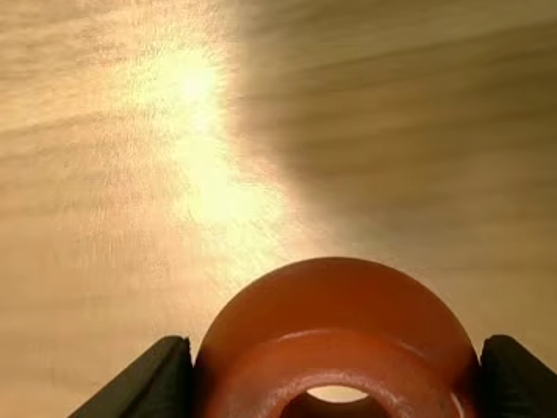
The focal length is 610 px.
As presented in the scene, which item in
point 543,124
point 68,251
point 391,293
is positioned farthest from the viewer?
point 68,251

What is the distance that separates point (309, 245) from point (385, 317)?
0.060m

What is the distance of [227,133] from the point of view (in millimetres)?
130

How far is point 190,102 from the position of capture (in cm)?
12.7

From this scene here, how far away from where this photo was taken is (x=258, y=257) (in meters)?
0.143

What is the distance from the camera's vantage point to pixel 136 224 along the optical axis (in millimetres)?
142

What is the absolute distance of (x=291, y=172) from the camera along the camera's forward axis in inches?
5.23

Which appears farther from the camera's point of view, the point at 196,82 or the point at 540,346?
the point at 540,346

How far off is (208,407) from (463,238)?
0.074 m

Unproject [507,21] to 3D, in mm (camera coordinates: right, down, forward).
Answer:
(45, -37, 114)

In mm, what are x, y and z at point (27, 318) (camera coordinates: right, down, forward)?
(-61, 26, 157)

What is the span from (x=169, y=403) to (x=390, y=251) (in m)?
0.077

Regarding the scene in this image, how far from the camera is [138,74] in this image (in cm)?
12.6

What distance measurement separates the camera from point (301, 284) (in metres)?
0.087

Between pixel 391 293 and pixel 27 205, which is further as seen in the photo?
pixel 27 205

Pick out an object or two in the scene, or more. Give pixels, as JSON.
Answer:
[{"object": "orange ring", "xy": [335, 317]}]

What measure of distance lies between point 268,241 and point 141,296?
0.113ft

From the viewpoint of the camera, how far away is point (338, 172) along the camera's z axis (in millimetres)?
132
